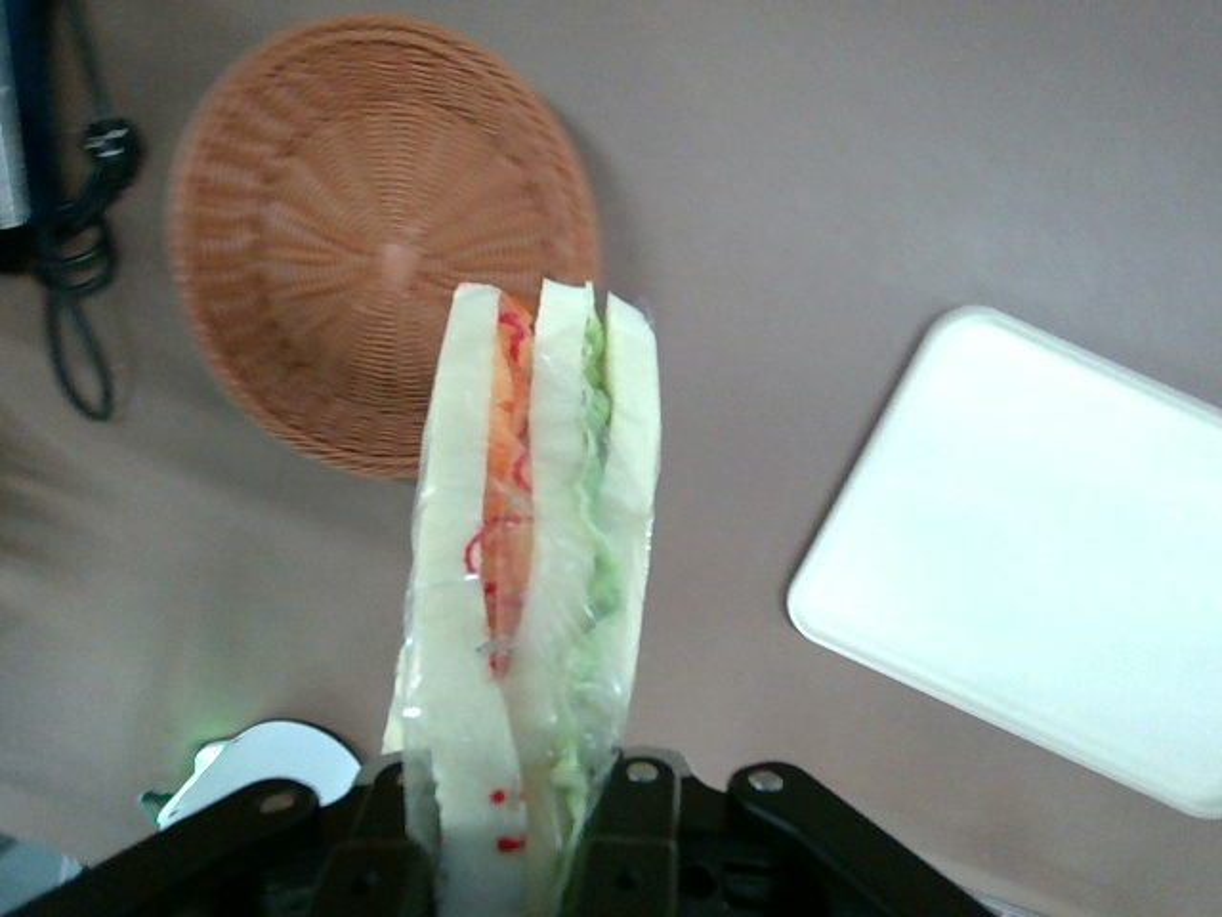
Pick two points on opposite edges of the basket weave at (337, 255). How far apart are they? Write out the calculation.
True size ≈ 28.6 cm
Endpoints: (223, 381), (508, 69)
Size in pixels = √((508 − 223)² + (381 − 69)²) = 423 px
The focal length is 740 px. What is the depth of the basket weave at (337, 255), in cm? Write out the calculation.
Distance = focal length × true size ÷ size in pixels = 740 × 28.6 ÷ 423 = 50.0 cm
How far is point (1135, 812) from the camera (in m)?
0.567
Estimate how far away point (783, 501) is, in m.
0.545
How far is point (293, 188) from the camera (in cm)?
52.3
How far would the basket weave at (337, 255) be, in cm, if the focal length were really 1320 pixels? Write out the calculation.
Distance = focal length × true size ÷ size in pixels = 1320 × 28.6 ÷ 423 = 89.2 cm
